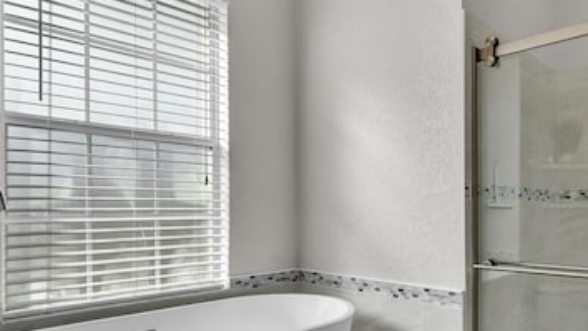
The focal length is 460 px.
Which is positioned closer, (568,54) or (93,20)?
(568,54)

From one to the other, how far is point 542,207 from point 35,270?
2.07 meters

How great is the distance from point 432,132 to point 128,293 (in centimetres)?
158

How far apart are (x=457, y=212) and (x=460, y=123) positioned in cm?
39

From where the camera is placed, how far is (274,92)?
2797 millimetres

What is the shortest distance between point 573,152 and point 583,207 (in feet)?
0.72

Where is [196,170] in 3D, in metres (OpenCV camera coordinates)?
(-0.47, 0.04, 2.51)

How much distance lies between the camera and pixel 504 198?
1899 mm

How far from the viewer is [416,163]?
214 centimetres

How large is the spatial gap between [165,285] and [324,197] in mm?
939

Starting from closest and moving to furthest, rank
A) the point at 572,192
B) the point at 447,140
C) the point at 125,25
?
the point at 572,192
the point at 447,140
the point at 125,25

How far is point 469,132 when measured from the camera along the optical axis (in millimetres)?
1969

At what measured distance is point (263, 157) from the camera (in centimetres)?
271

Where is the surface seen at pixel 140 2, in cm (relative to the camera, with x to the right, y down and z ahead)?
(-68, -74, 243)

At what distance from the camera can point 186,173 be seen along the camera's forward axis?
97.5 inches

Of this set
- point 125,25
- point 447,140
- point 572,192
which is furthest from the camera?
point 125,25

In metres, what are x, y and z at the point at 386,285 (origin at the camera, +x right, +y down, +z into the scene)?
(0.47, 0.60, 2.23)

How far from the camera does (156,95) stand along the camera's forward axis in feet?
7.98

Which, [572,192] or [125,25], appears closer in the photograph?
[572,192]

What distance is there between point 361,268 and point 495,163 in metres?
0.89

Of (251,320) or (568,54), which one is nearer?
(568,54)

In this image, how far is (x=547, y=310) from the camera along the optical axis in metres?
1.74

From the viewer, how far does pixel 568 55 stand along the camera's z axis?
66.4 inches
